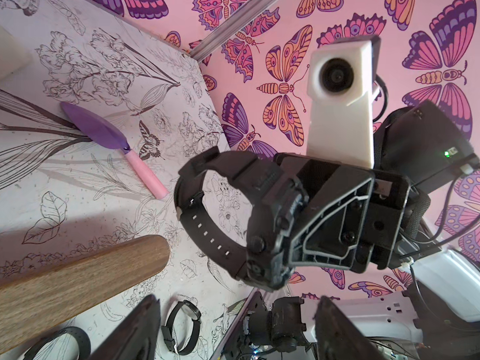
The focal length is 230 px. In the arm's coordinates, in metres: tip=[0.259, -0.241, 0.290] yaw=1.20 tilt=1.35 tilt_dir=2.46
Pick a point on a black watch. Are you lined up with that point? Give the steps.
Black watch: pixel (270, 227)
Spot straight below the gripper: (3, 354)
Error right in the image: about -0.005 m, ignoring height (the point only appears right of the landing spot because of the viewpoint)
Error up in the image: about 0.027 m
Image right, in the arm's axes = (cos(yaw), sin(yaw)) = (cos(1.20), sin(1.20)) = (0.362, 0.932)
Image up, in the arm's axes = (-sin(yaw), cos(yaw)) = (-0.932, 0.362)
Move = error right * image right + error up * image up = -0.005 * (0.362, 0.932) + 0.027 * (-0.932, 0.362) = (-0.027, 0.005) m
Target = tip + move = (0.259, -0.241) + (-0.027, 0.005) = (0.232, -0.236) m
Length of the move = sqrt((-0.027)^2 + 0.005^2) = 0.027 m
Lined up (within 0.02 m)? 0.027 >= 0.02, so no
